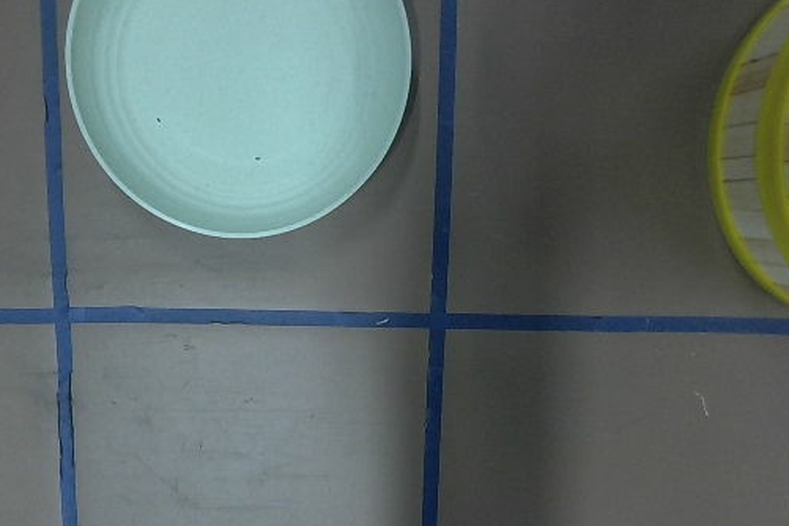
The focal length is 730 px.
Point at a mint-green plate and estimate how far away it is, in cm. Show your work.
Location: (240, 71)
Endpoints: (70, 89), (408, 89)
Apparent size = 408 - 70 = 338 px
Actual size ~ 19.7 cm
Distance from the camera = focal length * actual size / apparent size = 730 * 19.7 / 338 = 42.5 cm
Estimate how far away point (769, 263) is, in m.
0.41
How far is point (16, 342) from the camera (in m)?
0.47
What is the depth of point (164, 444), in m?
0.48
